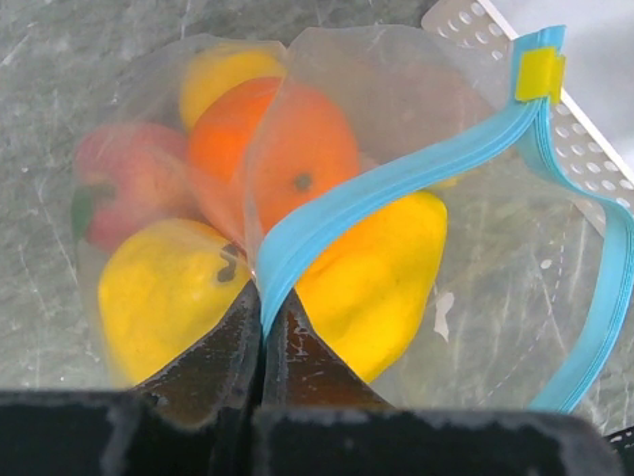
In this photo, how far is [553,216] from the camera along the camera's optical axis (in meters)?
0.411

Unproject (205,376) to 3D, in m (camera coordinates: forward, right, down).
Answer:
(0.086, -0.016, 0.020)

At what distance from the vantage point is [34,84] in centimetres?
33.0

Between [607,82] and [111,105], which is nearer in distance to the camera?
[111,105]

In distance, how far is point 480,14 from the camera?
31.4 cm

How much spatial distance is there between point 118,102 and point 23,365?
16.3 cm

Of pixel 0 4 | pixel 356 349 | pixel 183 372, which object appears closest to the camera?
pixel 183 372

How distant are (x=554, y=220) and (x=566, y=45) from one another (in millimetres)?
122

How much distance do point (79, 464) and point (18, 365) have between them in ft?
1.142

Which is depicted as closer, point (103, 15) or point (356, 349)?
point (356, 349)

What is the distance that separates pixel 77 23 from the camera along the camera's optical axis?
0.334m

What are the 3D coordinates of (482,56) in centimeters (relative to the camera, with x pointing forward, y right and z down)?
(34.9, 9.9, -10.9)

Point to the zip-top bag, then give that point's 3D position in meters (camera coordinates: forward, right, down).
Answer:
(524, 252), at (0.407, 0.143, 0.010)

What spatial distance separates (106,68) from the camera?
33.8 cm

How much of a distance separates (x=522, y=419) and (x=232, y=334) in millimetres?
75

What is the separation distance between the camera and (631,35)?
41.7 centimetres

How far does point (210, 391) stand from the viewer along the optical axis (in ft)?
0.263

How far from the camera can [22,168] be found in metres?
0.330
